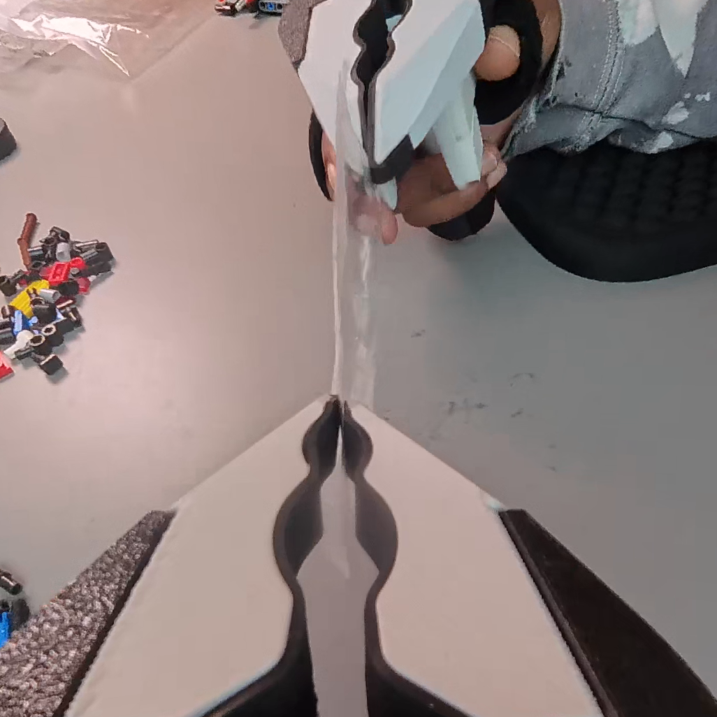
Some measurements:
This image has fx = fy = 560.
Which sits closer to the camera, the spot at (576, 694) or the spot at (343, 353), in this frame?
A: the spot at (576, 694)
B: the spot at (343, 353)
A
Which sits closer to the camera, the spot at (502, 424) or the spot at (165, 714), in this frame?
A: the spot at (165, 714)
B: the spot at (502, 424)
A
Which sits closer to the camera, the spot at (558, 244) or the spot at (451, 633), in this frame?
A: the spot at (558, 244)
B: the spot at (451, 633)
B
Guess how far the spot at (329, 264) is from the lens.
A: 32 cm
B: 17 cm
A
